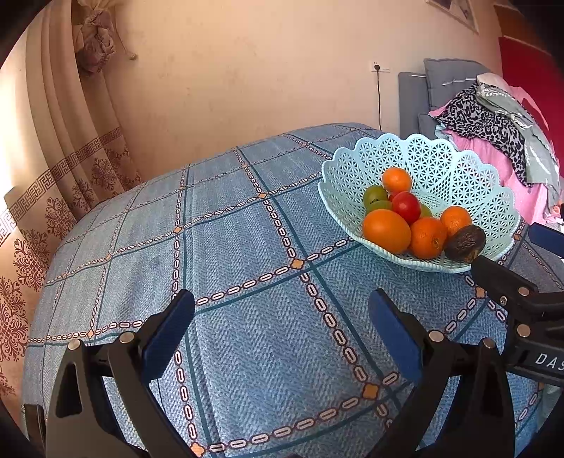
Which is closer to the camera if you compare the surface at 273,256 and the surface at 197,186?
The surface at 273,256.

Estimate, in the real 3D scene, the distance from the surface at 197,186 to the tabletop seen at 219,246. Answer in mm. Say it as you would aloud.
One hundred seventy-two millimetres.

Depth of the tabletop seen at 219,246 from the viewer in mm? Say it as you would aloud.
Two hundred forty millimetres.

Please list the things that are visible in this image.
The image shows a patterned blue tablecloth, a pale bowl of assorted fruit, a patterned curtain, a plain wall, a wall outlet with a cord, a grey upholstered piece of furniture with fabrics piled on it, and black gripper parts.

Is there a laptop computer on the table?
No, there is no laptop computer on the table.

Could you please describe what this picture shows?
The picture shows black gripper fingers in front of a table covered with a blue patterned cloth, on which a pale scalloped bowl of fruit rests, with a curtain to the left and a pile of fabrics on grey furniture in the background to the right.

